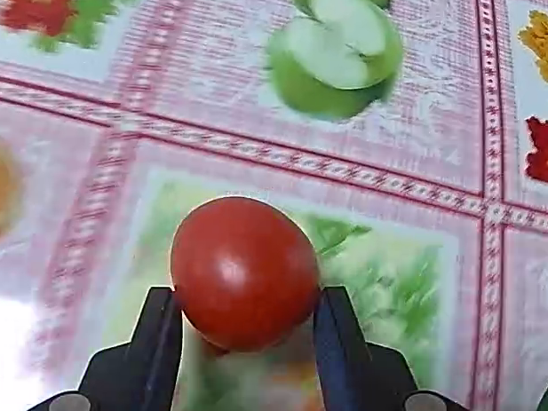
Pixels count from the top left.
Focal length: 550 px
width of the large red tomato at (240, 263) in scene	3 cm
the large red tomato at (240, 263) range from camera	11 cm
